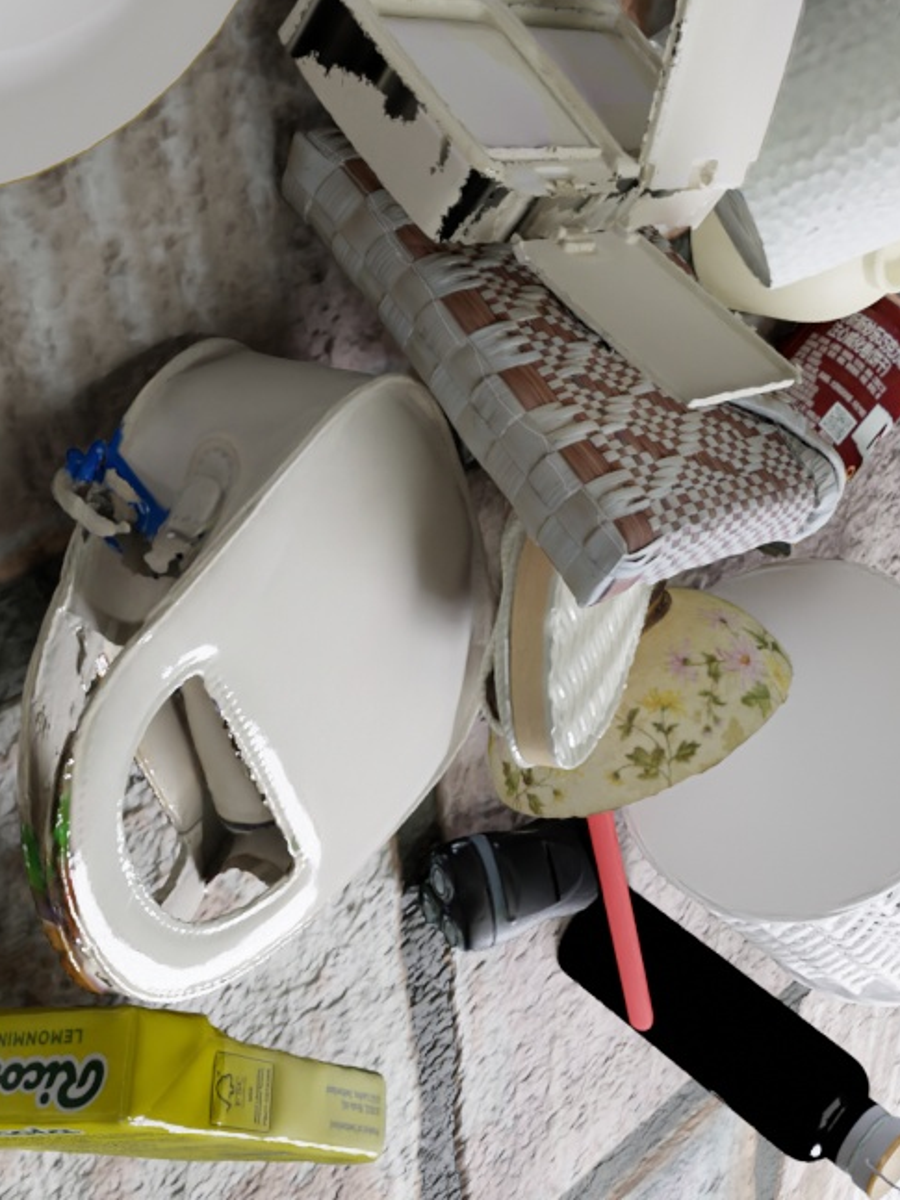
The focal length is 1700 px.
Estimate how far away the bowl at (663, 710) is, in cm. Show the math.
Edges: (524, 815), (751, 616)
Physical span across the view ≈ 13.1 cm
Span in pixels = √((751 - 524)² + (815 - 616)²) = 302 px
Depth = focal length × physical span / span in pixels = 1700 × 13.1 / 302 = 73.7 cm
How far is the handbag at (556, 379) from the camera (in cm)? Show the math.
Edges: (283, 177), (839, 503)
Physical span across the view ≈ 21.0 cm
Span in pixels = √((839 - 283)² + (503 - 177)²) = 645 px
Depth = focal length × physical span / span in pixels = 1700 × 21.0 / 645 = 55.3 cm
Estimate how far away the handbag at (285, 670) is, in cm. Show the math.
Edges: (210, 339), (210, 994)
Physical span across the view ≈ 21.5 cm
Span in pixels = 994 - 339 = 655 px
Depth = focal length × physical span / span in pixels = 1700 × 21.5 / 655 = 55.8 cm
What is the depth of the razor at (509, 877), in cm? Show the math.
Edges: (420, 904), (596, 867)
Physical span across the view ≈ 8.8 cm
Span in pixels = √((596 - 420)² + (904 - 867)²) = 180 px
Depth = focal length × physical span / span in pixels = 1700 × 8.8 / 180 = 83.1 cm
